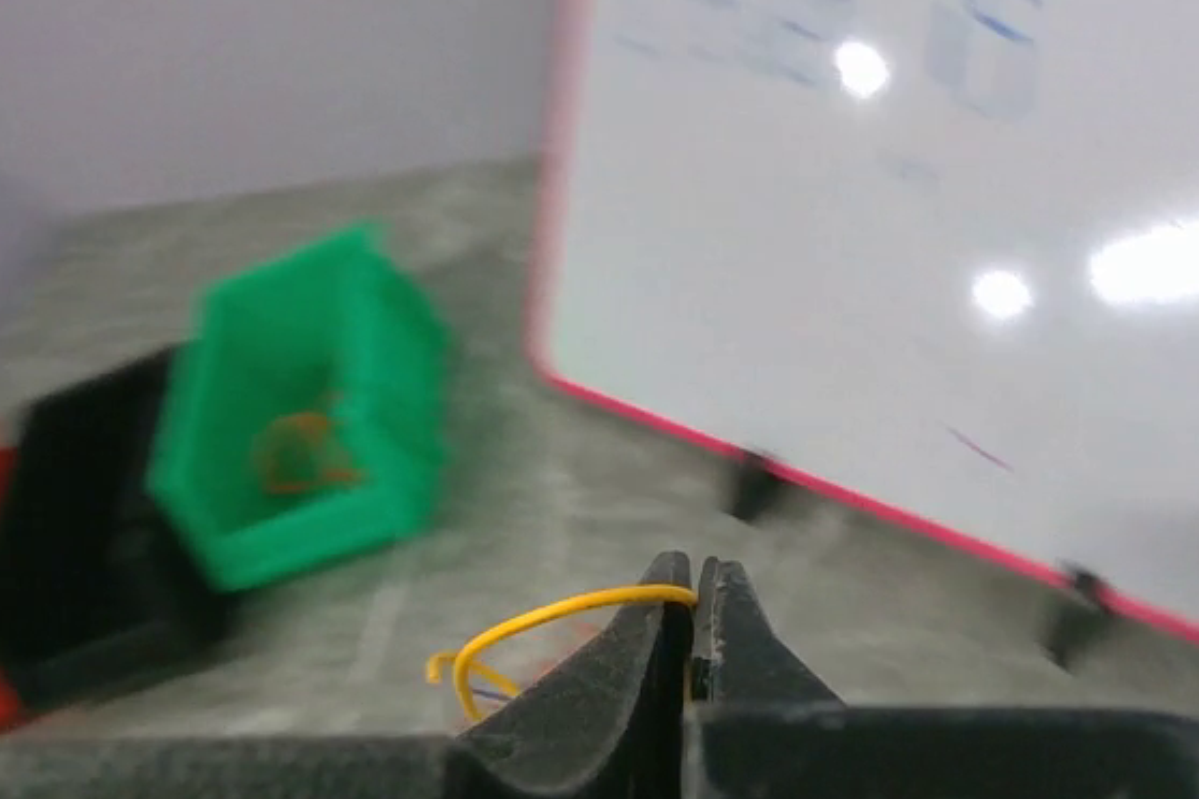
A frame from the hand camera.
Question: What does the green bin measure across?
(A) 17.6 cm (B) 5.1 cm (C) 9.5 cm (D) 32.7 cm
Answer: A

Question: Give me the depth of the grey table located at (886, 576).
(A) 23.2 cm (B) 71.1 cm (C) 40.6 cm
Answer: C

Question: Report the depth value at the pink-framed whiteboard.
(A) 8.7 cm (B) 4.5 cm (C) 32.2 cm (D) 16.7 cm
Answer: C

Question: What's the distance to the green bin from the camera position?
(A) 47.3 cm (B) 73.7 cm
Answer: A

